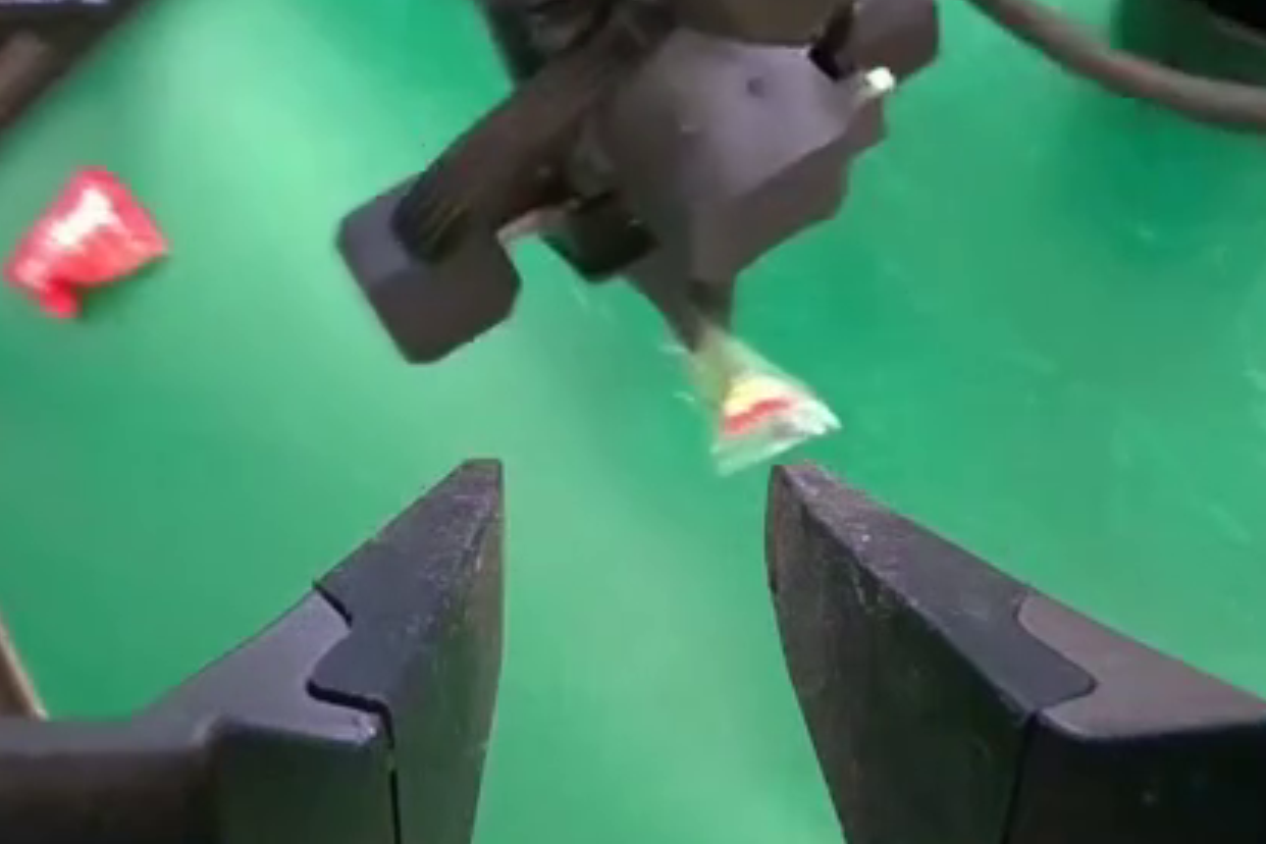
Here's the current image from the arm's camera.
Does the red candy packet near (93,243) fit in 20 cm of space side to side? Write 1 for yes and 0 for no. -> 1
